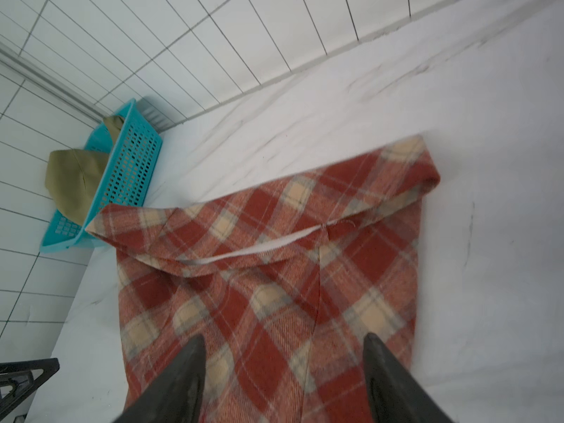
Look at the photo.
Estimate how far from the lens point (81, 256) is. The depth is 670 mm.
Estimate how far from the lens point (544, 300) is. The depth is 174 mm.
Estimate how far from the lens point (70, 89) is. The depth is 629 mm.
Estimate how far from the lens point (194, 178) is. The depth is 507 mm.
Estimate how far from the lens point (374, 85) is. The depth is 336 mm.
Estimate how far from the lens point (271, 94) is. The depth is 462 mm.
